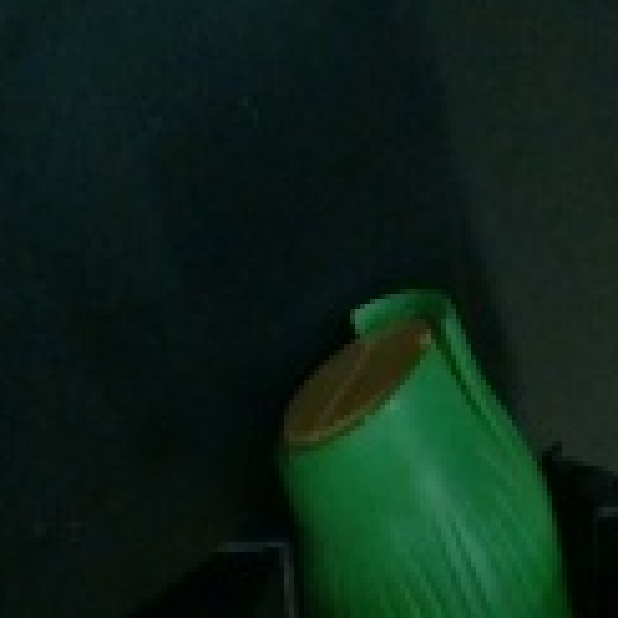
> Range to the point located at x=68, y=88? A rough figure will do.
Roughly 14 cm from the viewpoint.
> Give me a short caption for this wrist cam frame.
Green object with flat brown end, dark background
> Could you estimate how far the point located at x=438, y=585 is from the camera? A rough figure will do.
I'd estimate 11 cm.
> What's the distance from my viewpoint to the surface at x=534, y=154? A rough figure will do.
Roughly 14 cm.
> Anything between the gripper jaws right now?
Yes, a rounded green object with a flat brown end is between the jaws.
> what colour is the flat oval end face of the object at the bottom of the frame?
The flat end face is brown.
